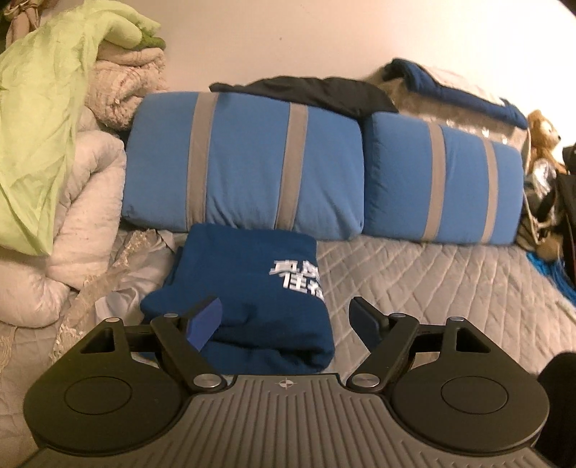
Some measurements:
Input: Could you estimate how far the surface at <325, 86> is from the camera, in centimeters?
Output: 62.0 cm
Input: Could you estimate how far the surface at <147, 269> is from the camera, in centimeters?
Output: 44.6 cm
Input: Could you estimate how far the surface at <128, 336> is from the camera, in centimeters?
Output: 8.0 cm
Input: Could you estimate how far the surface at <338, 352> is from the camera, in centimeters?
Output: 33.2 cm
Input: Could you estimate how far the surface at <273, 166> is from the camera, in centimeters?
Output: 55.1 cm
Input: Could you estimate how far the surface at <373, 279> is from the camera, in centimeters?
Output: 47.6 cm
